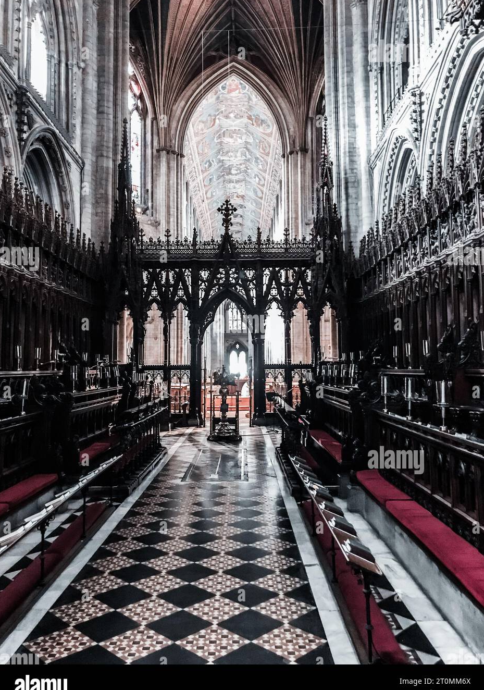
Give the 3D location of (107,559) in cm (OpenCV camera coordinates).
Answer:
(-111, 178, 393)

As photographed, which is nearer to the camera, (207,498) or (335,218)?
(207,498)

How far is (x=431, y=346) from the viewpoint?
8.27 m

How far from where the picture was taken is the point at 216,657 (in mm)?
2507

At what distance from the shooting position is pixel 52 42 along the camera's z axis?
1337 cm

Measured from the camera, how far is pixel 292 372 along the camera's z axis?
1505 cm

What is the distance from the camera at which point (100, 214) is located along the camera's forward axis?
1460 cm

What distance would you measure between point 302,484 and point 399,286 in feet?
20.3

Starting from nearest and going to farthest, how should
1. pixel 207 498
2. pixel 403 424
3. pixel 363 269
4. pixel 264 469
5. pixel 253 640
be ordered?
pixel 253 640, pixel 403 424, pixel 207 498, pixel 264 469, pixel 363 269

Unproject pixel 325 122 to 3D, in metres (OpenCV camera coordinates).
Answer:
(2.52, -6.69, 14.37)

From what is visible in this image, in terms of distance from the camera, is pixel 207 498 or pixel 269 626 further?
pixel 207 498

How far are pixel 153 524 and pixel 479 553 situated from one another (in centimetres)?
315

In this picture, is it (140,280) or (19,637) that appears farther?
(140,280)

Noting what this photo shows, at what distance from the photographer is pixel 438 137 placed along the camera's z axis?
378 inches

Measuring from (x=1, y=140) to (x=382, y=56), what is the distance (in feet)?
34.3

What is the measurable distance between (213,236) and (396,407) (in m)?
50.2

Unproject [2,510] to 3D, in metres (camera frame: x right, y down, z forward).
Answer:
(-1.98, 1.37, 3.93)

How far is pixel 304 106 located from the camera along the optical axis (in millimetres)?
25171

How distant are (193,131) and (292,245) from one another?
70.4 feet

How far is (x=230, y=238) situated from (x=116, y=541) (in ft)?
36.1

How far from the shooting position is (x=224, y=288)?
14219 millimetres

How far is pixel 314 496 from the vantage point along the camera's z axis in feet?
10.8

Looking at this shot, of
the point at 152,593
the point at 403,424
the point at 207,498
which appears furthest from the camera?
the point at 207,498
